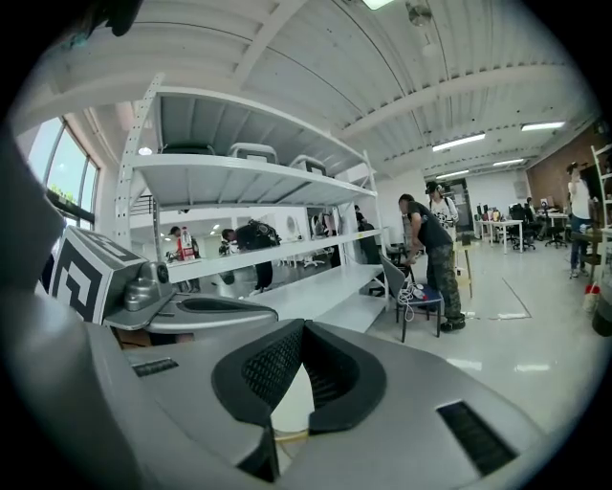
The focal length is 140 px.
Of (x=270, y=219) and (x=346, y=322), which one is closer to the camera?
(x=346, y=322)

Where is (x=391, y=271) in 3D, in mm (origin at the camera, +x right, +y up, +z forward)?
(694, -219, 1068)

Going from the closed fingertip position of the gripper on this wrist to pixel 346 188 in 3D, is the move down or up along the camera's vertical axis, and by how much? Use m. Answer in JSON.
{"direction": "up", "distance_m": 0.499}

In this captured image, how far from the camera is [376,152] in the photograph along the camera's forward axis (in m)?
2.963

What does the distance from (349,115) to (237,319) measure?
281.1 cm

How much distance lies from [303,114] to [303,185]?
157.8cm

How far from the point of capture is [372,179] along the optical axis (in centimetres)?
150.4

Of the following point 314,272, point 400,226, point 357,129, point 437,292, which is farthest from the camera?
point 400,226

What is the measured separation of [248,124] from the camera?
739 mm

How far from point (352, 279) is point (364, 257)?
3.080ft

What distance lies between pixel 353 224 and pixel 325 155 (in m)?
0.981

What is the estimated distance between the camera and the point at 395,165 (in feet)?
11.967

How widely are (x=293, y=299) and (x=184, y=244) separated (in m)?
0.808

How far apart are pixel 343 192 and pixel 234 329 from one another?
1.364 metres

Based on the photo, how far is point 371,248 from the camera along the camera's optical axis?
1.899 metres

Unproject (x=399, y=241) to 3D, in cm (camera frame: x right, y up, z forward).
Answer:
(319.6, 9.7, 447.8)

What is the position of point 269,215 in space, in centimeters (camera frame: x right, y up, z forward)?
(-134.5, 103.7, 508.1)

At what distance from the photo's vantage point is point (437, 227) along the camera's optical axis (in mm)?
1043

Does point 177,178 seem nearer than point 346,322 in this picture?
Yes

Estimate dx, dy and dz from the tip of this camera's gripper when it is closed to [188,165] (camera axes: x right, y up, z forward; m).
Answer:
(-0.433, 0.351, 0.306)

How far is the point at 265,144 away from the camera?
3.226ft

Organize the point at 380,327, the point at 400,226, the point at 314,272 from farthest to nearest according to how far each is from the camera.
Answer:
the point at 400,226, the point at 314,272, the point at 380,327

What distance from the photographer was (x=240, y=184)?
78.3 cm

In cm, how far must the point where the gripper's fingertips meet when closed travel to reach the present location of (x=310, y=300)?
89.3

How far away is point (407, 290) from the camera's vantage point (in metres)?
1.092

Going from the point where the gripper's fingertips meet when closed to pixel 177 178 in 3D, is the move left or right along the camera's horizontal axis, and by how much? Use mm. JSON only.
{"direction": "left", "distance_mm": 588}

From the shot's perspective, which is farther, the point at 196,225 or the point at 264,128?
the point at 196,225
